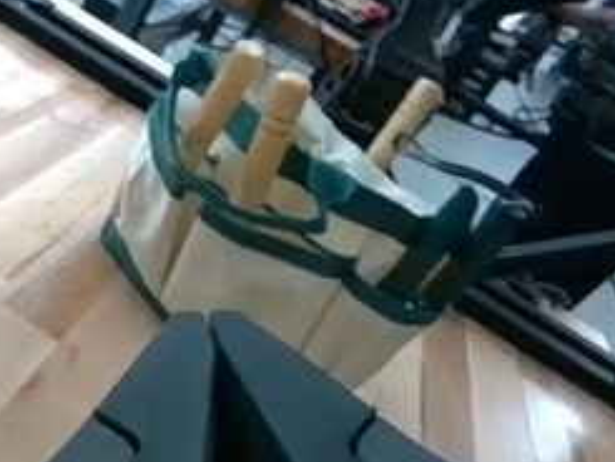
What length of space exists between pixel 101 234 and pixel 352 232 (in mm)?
195

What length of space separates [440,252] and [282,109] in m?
0.112

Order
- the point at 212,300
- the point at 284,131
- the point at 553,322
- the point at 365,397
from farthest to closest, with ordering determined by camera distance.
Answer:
the point at 553,322 > the point at 365,397 > the point at 212,300 > the point at 284,131

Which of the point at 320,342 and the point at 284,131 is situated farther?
the point at 320,342

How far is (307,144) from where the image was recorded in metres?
0.424

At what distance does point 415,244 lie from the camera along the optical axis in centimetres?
44.0

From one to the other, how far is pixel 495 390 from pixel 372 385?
0.501 feet

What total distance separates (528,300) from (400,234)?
48.9cm

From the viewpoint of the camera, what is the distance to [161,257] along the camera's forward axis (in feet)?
1.528

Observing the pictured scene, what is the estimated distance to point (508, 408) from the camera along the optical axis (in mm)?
688

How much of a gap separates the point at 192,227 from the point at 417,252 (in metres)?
0.118

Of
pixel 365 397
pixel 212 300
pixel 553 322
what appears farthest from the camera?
pixel 553 322

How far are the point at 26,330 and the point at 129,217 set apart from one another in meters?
0.106

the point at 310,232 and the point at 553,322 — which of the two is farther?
the point at 553,322

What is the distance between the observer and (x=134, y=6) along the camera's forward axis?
72.66 inches

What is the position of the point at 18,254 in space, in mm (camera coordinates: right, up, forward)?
(-173, -15, 467)

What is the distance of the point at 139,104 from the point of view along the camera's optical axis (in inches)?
30.64

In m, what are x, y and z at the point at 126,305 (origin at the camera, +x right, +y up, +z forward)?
(-0.111, -0.046, 0.492)

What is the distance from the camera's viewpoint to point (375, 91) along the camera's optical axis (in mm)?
737

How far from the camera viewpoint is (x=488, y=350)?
76.6 cm

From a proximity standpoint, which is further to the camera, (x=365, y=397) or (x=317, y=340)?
(x=365, y=397)

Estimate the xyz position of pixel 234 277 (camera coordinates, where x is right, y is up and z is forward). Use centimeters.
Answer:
(-4.1, -2.6, 45.4)

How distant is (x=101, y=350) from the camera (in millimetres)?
440
